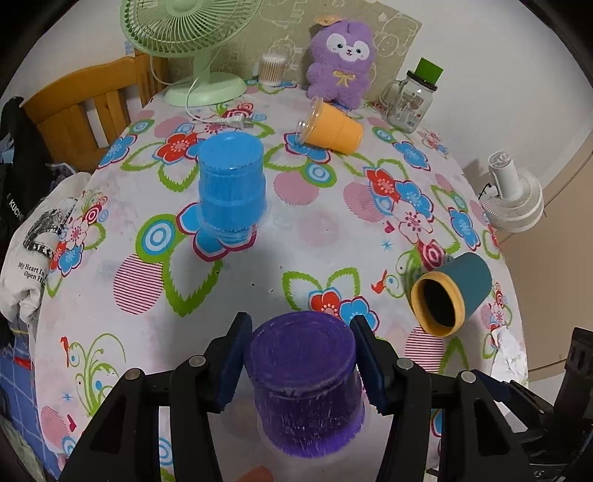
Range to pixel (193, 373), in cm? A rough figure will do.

About 7 cm.

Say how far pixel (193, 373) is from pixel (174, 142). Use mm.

I'd say 318 mm.

